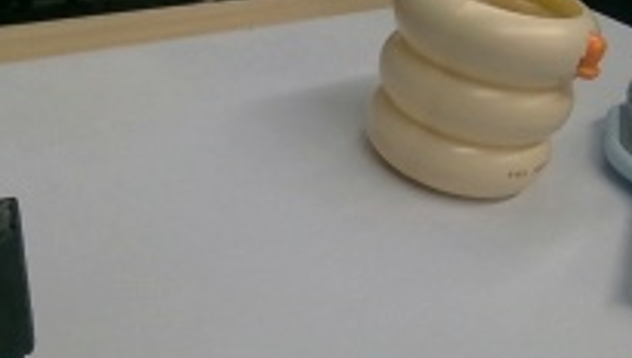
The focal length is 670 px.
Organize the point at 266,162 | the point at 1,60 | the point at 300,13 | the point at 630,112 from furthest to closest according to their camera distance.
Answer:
the point at 300,13, the point at 630,112, the point at 1,60, the point at 266,162

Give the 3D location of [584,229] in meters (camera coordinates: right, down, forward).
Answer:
(0.140, 0.027, 0.355)

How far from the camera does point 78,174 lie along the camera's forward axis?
0.31 meters

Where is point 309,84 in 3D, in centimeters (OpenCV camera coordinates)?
(-0.4, -6.1, 43.5)

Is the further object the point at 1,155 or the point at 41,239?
the point at 1,155

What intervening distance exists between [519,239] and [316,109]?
14.3cm

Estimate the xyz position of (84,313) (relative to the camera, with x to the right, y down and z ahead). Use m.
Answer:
(-0.083, 0.048, 0.238)

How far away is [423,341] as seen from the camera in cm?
26.4

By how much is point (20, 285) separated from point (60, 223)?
20.9 cm

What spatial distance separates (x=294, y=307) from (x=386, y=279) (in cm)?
4.7

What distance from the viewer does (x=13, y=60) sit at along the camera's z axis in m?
0.38

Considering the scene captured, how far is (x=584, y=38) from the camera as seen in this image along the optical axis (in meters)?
0.31

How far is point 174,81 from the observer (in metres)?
0.40

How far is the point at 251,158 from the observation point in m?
0.35

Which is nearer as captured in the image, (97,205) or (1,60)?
(97,205)

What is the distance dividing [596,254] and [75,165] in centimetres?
25.9

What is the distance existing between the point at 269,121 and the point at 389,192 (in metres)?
0.08

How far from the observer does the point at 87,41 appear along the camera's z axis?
455 mm

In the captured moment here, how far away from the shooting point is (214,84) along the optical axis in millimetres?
409

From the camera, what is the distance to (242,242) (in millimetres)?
291

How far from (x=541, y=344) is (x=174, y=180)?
0.584 feet

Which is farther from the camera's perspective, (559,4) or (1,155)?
(559,4)

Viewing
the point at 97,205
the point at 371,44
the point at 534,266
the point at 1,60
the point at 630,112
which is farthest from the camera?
the point at 371,44
